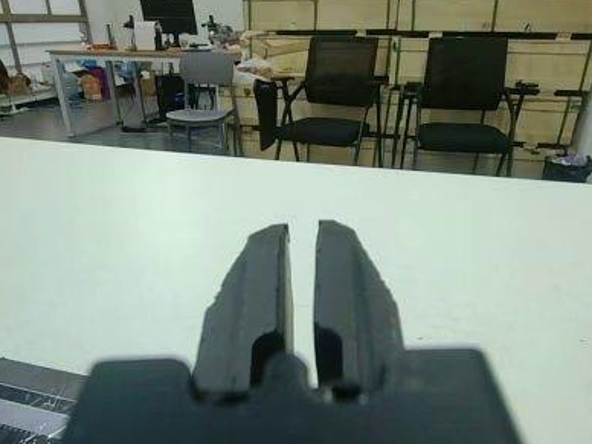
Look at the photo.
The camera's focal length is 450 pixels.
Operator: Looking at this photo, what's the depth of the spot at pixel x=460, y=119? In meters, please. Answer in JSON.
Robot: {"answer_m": 2.807}
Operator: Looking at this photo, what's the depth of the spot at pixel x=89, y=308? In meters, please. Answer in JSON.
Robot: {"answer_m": 0.359}
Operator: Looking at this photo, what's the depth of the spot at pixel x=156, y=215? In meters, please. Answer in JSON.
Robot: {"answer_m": 0.547}
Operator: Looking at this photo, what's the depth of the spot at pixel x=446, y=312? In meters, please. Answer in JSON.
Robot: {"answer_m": 0.356}
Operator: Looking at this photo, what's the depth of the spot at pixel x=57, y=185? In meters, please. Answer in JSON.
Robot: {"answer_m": 0.652}
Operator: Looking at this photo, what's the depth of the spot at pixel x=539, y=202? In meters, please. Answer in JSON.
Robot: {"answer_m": 0.592}
